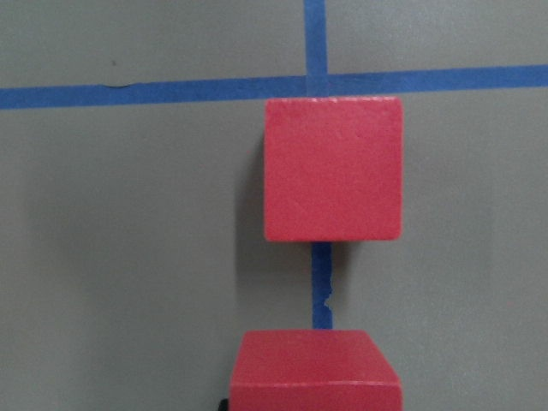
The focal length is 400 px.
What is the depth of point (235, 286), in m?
0.196
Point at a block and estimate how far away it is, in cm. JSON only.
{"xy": [334, 150], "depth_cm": 14.2}
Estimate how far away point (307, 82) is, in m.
0.188
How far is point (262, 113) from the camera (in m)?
0.190
